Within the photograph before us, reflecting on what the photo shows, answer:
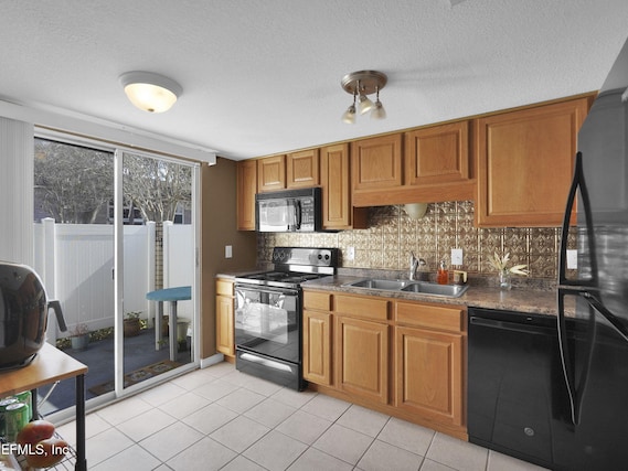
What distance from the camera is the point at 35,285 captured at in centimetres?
124

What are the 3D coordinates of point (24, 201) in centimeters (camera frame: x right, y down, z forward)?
(-179, -21, 191)

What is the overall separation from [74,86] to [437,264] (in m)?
2.77

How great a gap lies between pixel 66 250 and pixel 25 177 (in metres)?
0.74

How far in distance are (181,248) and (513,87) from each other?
9.67ft

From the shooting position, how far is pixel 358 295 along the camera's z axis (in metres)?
2.48

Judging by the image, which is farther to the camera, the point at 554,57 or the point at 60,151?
the point at 60,151

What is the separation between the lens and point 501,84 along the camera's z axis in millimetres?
1827

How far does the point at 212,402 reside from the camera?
2.55m

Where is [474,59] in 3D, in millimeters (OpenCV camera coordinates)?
(755, -837, 1562)

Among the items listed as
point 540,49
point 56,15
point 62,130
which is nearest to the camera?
point 56,15

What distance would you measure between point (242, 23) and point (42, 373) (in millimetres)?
1552

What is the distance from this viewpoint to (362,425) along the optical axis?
2.28 m

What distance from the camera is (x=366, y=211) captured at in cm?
308

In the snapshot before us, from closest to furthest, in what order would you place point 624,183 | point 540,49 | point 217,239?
point 624,183 → point 540,49 → point 217,239

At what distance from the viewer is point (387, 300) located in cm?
235

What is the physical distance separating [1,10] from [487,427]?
3.10 meters

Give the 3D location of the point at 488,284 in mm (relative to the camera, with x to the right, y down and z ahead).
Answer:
(1322, 370, 2512)

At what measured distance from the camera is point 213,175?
333 centimetres

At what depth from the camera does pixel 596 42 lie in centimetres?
144

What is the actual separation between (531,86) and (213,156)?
2532 millimetres

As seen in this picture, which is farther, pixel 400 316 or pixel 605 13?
pixel 400 316

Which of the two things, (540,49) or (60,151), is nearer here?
(540,49)
